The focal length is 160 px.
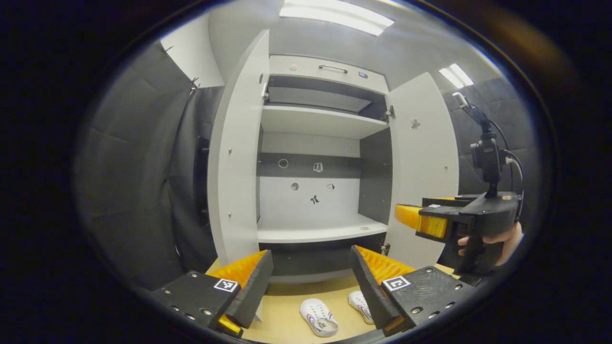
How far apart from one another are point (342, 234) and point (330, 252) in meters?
0.256

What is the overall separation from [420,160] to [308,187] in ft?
1.587

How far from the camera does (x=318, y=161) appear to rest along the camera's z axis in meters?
0.713

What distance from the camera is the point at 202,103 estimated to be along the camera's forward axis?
63.4 cm

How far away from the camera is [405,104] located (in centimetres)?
42.6

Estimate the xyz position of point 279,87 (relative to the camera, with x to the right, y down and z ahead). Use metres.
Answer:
(-0.120, -0.451, 0.590)

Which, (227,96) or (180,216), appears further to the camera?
(180,216)

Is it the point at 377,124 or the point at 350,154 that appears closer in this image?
the point at 377,124

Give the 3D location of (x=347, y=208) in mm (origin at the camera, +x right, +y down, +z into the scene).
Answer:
(207, 199, 730)

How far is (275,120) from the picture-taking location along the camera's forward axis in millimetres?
569

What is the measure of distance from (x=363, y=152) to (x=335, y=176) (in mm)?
206

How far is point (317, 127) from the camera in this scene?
0.645m

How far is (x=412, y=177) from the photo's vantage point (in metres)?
0.407

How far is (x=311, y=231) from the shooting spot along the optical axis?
1.608 feet

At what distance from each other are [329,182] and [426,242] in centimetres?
51.7

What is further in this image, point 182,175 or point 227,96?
point 182,175

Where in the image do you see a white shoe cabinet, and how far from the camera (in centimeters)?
(315, 234), 46.5 centimeters

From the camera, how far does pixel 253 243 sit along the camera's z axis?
0.345 metres
